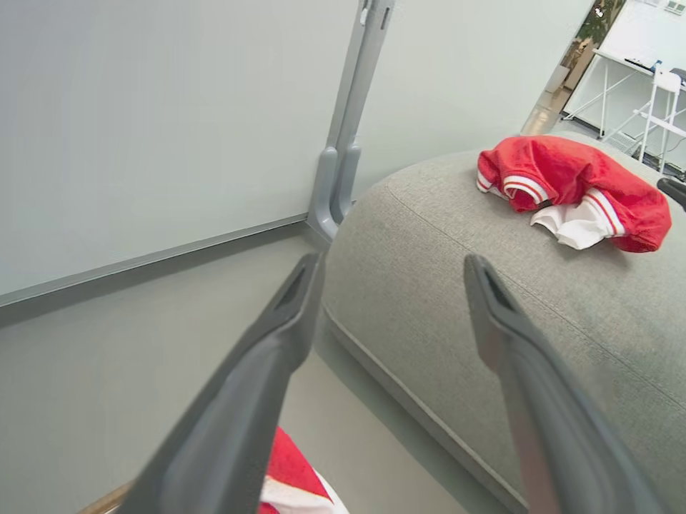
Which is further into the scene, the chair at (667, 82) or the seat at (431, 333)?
chair
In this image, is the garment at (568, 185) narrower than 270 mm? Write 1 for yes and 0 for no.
1
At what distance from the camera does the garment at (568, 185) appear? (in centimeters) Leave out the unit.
41.0
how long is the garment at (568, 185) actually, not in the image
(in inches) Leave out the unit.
8.5
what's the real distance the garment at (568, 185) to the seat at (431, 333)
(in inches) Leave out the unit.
9.4
